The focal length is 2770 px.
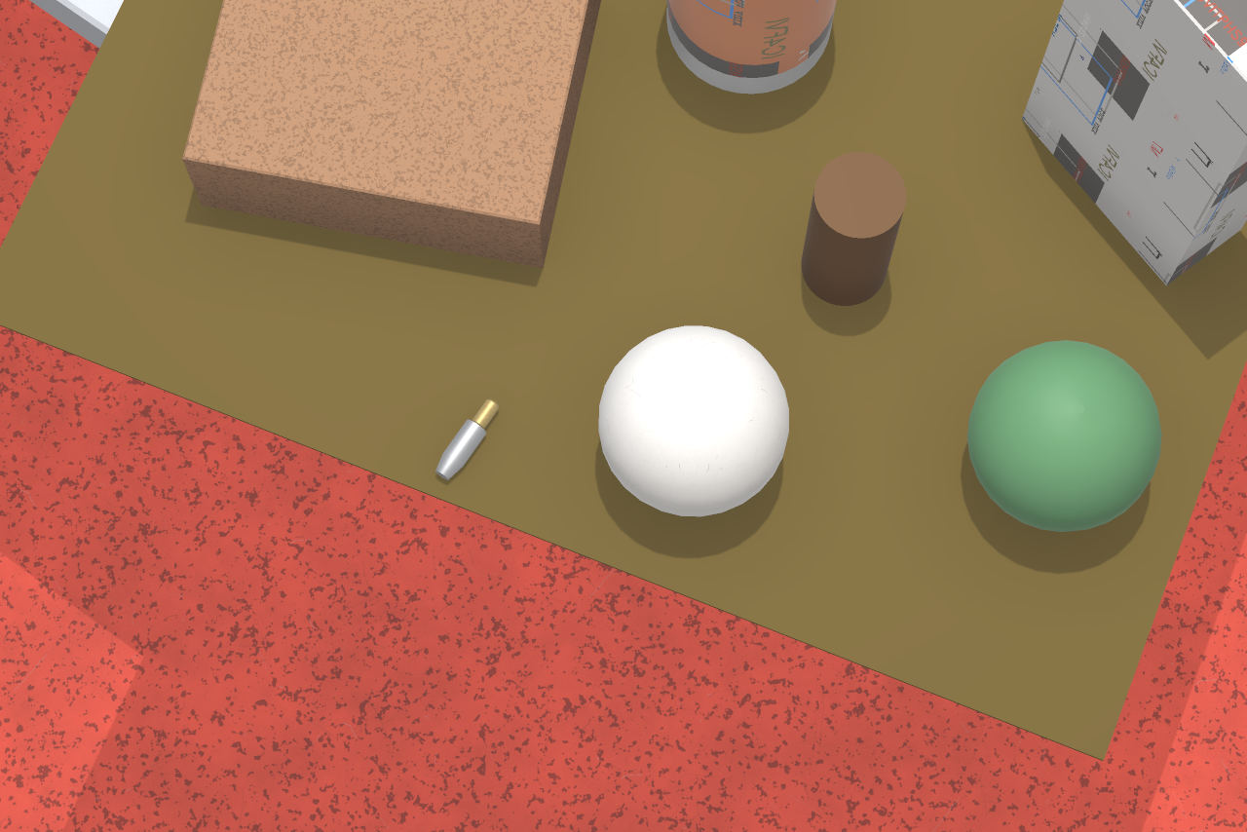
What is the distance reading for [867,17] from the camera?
41.22 inches

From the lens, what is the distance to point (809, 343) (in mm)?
1010

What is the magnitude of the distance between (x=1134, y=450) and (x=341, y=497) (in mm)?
949

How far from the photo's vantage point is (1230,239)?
1021 millimetres

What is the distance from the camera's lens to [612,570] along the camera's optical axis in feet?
5.91

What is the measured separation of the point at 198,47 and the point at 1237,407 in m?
0.98

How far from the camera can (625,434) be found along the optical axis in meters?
0.94

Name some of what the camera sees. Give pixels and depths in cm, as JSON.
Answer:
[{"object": "plug", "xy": [466, 440], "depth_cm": 99.0}]

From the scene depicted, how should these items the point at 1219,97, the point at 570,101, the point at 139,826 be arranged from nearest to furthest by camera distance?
the point at 1219,97
the point at 570,101
the point at 139,826

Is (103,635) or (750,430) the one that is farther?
(103,635)

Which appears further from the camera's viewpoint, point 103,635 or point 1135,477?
point 103,635

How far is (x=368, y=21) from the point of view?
3.265 feet

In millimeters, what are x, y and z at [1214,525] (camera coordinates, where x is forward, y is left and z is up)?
(1811, -386, -72)

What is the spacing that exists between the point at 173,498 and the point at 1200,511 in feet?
2.21

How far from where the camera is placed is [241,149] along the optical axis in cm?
98.1

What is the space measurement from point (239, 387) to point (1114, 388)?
31.3 cm

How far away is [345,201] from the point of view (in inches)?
38.96

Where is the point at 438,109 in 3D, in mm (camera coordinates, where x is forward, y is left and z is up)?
(985, 66, 109)
